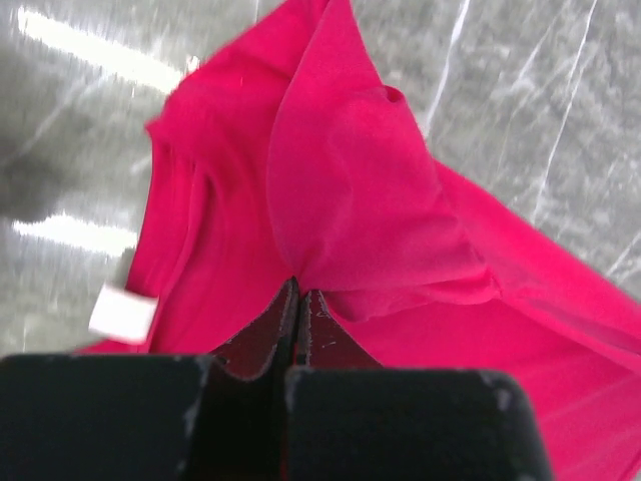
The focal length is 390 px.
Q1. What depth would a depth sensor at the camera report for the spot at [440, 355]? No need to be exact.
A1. 12in

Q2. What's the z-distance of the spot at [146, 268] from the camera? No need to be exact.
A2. 9in

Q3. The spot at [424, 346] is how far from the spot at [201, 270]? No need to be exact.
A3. 7in

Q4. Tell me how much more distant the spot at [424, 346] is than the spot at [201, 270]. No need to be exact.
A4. 2in

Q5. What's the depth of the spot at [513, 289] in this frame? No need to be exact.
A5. 11in

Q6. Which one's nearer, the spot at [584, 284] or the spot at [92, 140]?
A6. the spot at [92, 140]

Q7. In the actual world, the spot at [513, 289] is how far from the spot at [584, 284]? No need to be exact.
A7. 3in

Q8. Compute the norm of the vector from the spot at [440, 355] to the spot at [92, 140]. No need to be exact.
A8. 11in

